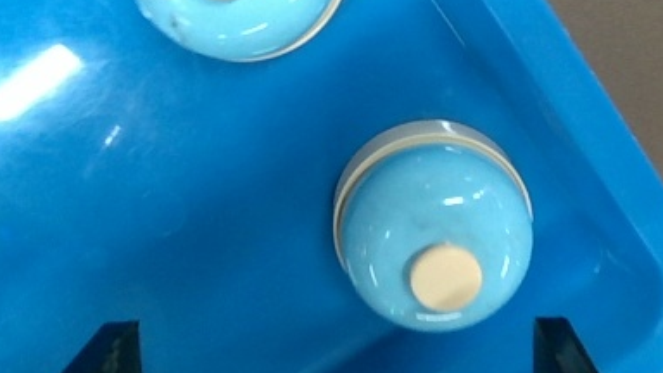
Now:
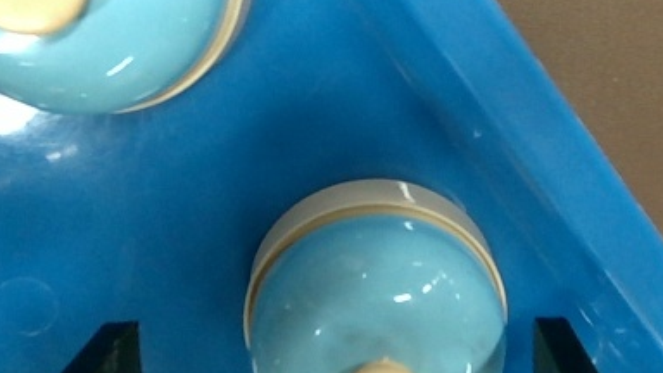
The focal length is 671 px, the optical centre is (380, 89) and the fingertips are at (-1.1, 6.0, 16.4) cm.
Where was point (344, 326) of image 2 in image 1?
[416, 220]
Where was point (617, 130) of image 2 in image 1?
[620, 89]
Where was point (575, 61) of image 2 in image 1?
[589, 34]
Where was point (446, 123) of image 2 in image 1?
[492, 78]
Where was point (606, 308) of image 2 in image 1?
[610, 221]
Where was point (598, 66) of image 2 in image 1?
[605, 39]
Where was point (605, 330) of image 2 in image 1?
[607, 243]
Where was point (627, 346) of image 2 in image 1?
[624, 253]
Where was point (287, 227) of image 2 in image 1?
[367, 154]
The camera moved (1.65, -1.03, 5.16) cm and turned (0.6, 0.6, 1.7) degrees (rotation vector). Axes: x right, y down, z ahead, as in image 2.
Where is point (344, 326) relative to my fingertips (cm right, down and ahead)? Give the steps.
Same point in image 1: (416, 220)
Lens distortion: small
With the camera's turn undone = (416, 220) rotated by (-0.6, -0.6, -1.7) degrees = (413, 226)
Parallax in y = 226 − 326 = -100 px
Pixels from centre = 226 − 89 = 137 px
Depth = (focal length × move down − pixels from centre × move ahead) / parallax = (671 × (-1.03) − 137 × 5.16) / (-100) = (-691.13 − 706.92) / (-100) = -1398.05 / (-100) = 14.0 cm
Right of the camera = (x − centre x) × depth / focal length = (344 − 380) × 14.0 / 671 = -0.8 cm
Down from the camera = (y − centre y) × depth / focal length = (326 − 89) × 14.0 / 671 = 4.9 cm
Offset = (right, down, depth) − fingertips = (-0.8, 4.9, 14.0) − (-1.1, 6.0, 16.4) = (0.3, -1.1, -2.4) cm
Between the fingers? maybe
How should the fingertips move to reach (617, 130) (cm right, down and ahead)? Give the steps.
Same point in image 1: (620, 89)
Lens distortion: small
With the camera's turn undone = (620, 89) rotated by (-0.6, -0.6, -1.7) degrees = (612, 89)
Parallax in y = 89 − 130 = -41 px
Pixels from centre = 89 − 89 = 0 px
Depth = (focal length × move down − pixels from centre × move ahead) / parallax = (671 × (-1.03) − 0 × 5.16) / (-41) = (-691.13 − 0) / (-41) = -691.13 / (-41) = 16.9 cm
Right of the camera = (x − centre x) × depth / focal length = (617 − 380) × 16.9 / 671 = 6.0 cm
Down from the camera = (y − centre y) × depth / focal length = (130 − 89) × 16.9 / 671 = 1.0 cm
Offset = (right, down, depth) − fingertips = (6.0, 1.0, 16.9) − (-1.1, 6.0, 16.4) = (7.1, -5.0, 0.5) cm
Between the fingers? no
